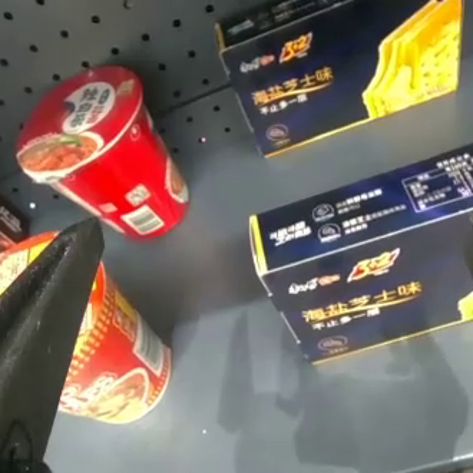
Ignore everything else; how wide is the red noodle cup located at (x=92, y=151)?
77 mm
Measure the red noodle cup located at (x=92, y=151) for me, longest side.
122 mm
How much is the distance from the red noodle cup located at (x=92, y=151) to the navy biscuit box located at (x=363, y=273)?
185 mm
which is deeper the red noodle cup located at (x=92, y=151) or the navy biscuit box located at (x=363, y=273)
The red noodle cup
